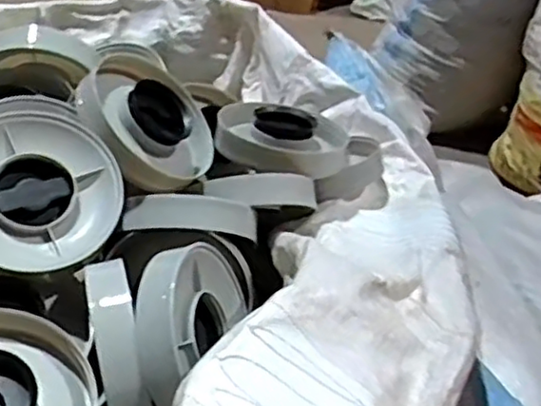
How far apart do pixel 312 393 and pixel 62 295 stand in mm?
265

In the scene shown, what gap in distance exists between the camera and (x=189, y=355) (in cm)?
56.3

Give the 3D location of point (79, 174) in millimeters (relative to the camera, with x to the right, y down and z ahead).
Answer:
(-177, -26, 631)

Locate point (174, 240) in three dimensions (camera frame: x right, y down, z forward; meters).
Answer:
(-0.096, 0.037, 0.689)

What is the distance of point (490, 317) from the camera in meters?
0.890

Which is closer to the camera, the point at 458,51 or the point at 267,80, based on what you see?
the point at 267,80

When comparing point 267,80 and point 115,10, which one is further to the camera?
point 115,10

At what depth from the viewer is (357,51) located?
168.5 centimetres

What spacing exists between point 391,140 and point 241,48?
519 mm

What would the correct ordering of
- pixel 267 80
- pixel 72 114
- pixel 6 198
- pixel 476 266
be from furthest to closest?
pixel 267 80, pixel 476 266, pixel 72 114, pixel 6 198

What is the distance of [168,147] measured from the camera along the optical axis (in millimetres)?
727

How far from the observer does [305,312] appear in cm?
53.0

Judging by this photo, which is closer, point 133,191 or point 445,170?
point 133,191

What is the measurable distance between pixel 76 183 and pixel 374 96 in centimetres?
111.0

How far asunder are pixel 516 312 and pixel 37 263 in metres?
0.624

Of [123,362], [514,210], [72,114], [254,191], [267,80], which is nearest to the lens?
[123,362]

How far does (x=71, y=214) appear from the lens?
2.023 ft

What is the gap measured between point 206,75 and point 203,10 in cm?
13.4

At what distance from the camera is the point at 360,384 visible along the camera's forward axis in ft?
1.682

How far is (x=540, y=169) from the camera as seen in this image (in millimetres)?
2148

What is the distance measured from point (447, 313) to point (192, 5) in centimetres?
96.4

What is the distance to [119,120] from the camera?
0.703m

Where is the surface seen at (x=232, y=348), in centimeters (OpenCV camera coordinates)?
(-2.7, 10.3, 48.9)
